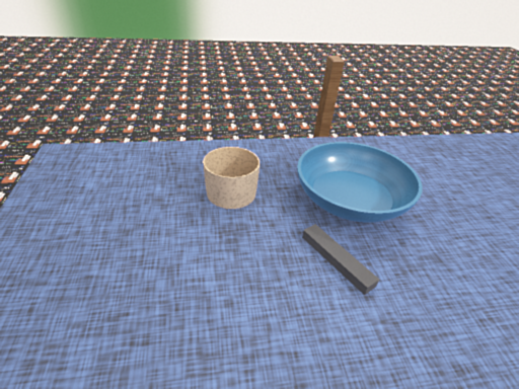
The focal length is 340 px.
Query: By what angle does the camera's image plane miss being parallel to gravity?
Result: Approximately 38 deg.
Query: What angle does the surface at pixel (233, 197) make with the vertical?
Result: Approximately 4 deg.
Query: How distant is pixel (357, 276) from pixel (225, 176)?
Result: Approximately 7 in.
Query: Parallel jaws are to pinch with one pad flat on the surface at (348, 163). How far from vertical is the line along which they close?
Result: Approximately 45 deg.
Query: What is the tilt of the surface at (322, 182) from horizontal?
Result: Approximately 1 deg.
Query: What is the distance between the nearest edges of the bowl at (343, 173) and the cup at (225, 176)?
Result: Approximately 2 in.
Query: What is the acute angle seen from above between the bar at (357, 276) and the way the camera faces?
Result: Approximately 38 deg.
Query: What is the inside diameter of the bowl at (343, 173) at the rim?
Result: Approximately 5 in.
